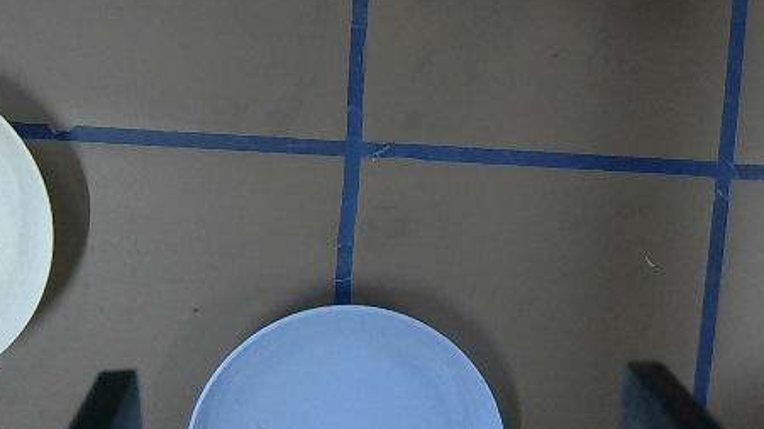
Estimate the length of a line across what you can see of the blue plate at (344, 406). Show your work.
Real size ≈ 18.6 cm
Edge pixels: (197, 406), (495, 406)
Size in the image = 495 - 197 = 298 px
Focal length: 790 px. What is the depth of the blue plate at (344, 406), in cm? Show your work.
Depth = focal length × real size / size in the image = 790 × 18.6 / 298 = 49.3 cm
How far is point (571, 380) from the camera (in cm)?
51.2
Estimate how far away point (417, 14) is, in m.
0.495
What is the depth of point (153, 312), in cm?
50.5
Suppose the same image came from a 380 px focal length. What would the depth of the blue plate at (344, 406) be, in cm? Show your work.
Depth = focal length × real size / size in the image = 380 × 18.6 / 298 = 23.7 cm
